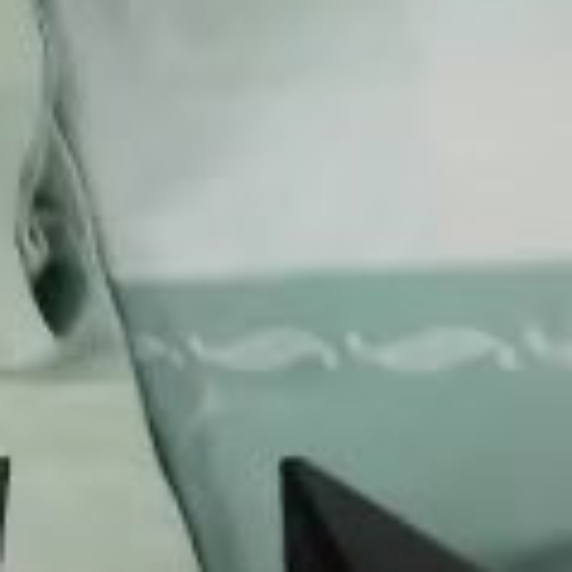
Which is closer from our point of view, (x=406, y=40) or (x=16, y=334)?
(x=406, y=40)

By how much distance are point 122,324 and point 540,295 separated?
0.311 feet

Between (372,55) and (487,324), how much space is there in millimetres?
60

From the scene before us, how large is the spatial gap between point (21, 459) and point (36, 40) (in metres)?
0.12

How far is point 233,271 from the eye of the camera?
23.9cm

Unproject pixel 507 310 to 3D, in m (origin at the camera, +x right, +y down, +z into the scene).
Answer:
(0.043, 0.005, 0.224)

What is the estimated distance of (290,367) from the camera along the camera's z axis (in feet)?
0.82

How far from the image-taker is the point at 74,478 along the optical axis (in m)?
0.29

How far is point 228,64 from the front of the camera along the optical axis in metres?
0.21

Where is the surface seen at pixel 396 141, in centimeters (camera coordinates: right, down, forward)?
(2.0, -2.7, 21.1)

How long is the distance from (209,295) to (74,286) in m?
0.03

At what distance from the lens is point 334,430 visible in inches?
10.03

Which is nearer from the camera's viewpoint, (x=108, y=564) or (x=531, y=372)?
(x=531, y=372)

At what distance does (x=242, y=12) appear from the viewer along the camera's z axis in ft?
0.67

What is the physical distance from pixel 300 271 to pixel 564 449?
6.5cm

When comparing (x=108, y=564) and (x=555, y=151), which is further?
(x=108, y=564)

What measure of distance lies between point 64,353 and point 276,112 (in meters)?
0.09

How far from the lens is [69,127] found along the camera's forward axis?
0.758 feet

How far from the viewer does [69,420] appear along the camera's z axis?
0.28 m

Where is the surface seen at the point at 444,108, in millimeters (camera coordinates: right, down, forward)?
(28, -32, 204)

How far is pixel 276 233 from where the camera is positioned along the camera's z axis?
0.755ft
